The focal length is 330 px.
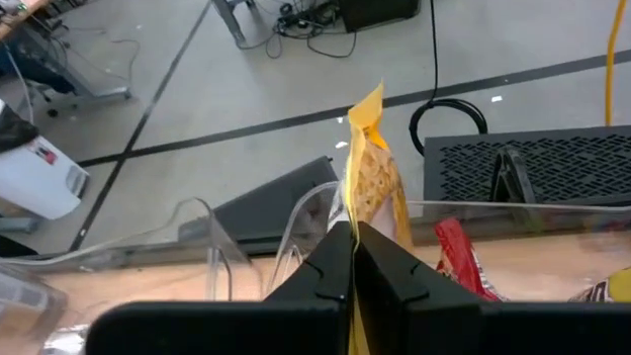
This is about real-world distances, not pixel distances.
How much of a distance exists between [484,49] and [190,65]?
2.094 meters

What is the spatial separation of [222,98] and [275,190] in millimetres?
1495

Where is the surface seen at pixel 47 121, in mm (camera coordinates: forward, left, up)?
(2820, 2328, 483)

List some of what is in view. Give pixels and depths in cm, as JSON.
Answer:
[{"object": "yellow noodle packet", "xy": [372, 181], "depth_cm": 10.8}]

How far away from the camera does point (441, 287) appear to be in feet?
0.205

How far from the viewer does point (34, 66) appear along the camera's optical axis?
7.452ft

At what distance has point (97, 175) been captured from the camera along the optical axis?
6.850 feet

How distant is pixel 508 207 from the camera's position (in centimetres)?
25.5

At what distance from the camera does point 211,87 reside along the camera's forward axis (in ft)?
7.468

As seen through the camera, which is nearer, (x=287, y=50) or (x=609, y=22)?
(x=609, y=22)

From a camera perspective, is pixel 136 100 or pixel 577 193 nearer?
pixel 577 193

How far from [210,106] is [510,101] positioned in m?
1.707

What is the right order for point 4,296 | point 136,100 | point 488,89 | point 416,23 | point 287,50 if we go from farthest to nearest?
1. point 136,100
2. point 287,50
3. point 416,23
4. point 488,89
5. point 4,296

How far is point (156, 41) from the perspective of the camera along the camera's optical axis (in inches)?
121.43

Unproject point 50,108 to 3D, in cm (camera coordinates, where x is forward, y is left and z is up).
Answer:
(285.2, 232.8, 60.3)

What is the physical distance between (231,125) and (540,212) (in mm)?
1853

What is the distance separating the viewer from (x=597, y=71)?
1367mm

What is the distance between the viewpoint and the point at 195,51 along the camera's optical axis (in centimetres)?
270.5
